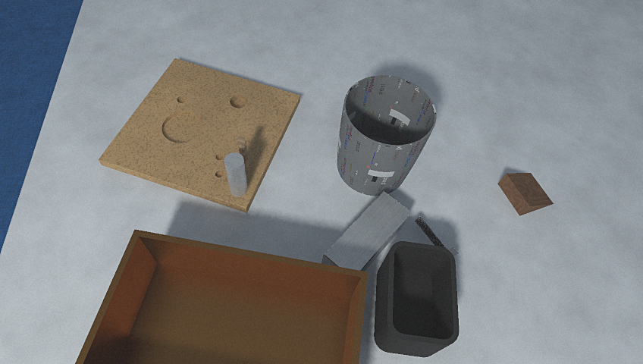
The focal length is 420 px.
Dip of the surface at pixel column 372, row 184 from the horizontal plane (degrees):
86°
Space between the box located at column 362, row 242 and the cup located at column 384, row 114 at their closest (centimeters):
0.8 cm
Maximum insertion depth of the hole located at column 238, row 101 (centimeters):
0.9 cm
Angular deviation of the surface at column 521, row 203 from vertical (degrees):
1°
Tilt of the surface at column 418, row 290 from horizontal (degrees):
0°
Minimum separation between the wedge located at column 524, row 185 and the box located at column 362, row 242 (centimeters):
12.1 cm
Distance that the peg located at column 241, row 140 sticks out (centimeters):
4.3 cm
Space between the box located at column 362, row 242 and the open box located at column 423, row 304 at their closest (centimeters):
0.8 cm
